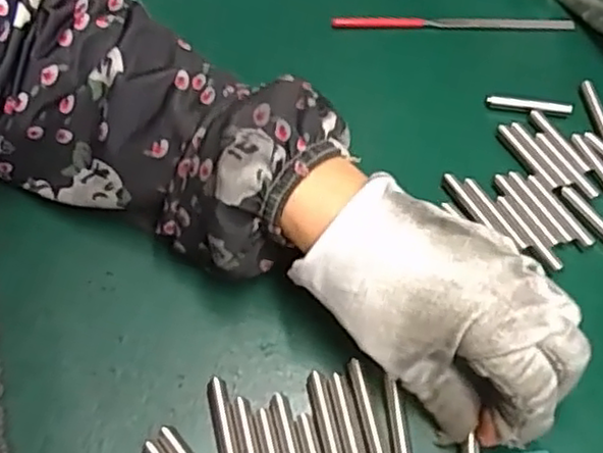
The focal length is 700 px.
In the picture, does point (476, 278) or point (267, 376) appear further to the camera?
point (267, 376)

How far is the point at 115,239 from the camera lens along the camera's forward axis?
0.33 m

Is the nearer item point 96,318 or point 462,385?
point 462,385

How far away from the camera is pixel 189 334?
309 millimetres

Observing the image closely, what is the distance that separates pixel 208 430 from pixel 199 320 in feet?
0.17

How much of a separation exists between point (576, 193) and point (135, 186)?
22.5cm

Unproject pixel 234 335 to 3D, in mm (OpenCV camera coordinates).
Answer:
(-30, 49, 313)

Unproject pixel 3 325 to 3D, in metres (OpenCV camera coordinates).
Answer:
(-0.128, 0.043, 0.304)

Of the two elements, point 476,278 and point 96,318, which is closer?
point 476,278

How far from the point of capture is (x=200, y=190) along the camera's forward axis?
283 millimetres

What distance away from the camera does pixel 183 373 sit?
29.7 cm

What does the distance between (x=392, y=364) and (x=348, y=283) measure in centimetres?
3.7

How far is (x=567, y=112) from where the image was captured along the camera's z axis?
400 mm

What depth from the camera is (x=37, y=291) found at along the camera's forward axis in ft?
1.02

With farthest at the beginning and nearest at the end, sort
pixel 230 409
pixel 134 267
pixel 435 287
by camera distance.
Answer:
pixel 134 267 → pixel 230 409 → pixel 435 287

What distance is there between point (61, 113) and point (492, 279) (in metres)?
0.19

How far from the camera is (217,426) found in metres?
0.28

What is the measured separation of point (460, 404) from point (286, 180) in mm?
113

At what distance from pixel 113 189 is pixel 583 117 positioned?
10.48 inches

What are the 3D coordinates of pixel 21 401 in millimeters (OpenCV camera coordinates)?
(-113, 70, 284)

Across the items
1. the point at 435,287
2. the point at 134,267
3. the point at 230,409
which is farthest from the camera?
the point at 134,267

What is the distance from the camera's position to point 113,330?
0.30 metres

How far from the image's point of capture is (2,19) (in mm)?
296
